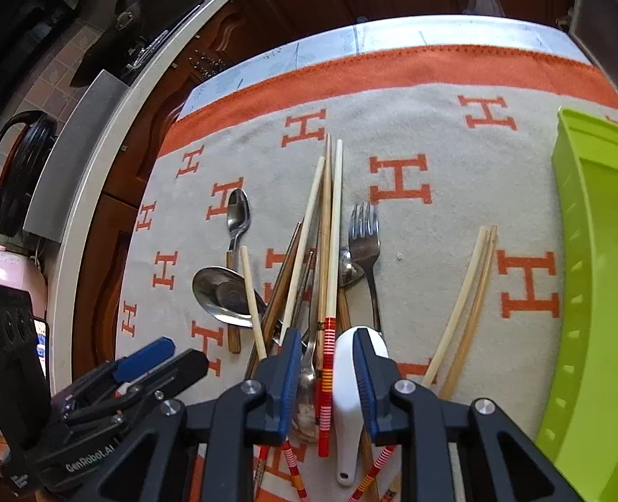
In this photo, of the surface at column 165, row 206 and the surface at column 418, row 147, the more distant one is the surface at column 165, row 206.
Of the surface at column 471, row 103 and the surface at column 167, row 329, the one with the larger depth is the surface at column 167, row 329.
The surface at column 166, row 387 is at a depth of one hundred twelve millimetres.
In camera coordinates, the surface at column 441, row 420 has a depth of fifty-seven millimetres.
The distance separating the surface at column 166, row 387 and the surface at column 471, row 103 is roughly two hundred ninety-seven millimetres.
